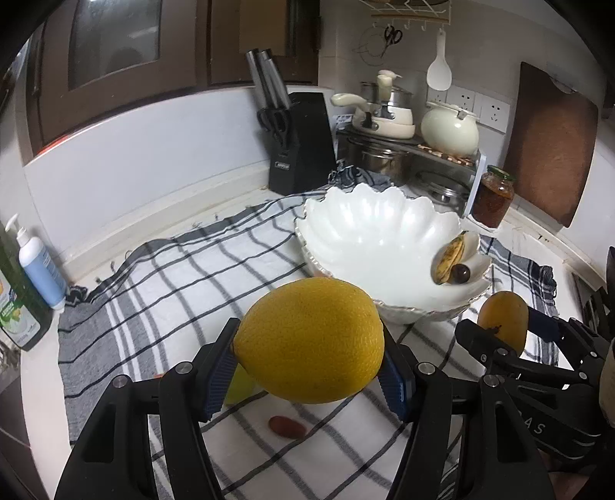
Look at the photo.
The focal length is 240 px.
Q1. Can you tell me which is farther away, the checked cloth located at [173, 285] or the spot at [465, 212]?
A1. The spot at [465, 212].

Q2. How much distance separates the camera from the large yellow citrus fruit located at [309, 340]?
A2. 7.6 cm.

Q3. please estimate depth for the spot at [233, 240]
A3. 38.6 cm.

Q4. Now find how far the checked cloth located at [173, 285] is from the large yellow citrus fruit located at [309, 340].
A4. 30.1 cm.

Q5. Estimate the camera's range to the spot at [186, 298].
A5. 29.0 cm.

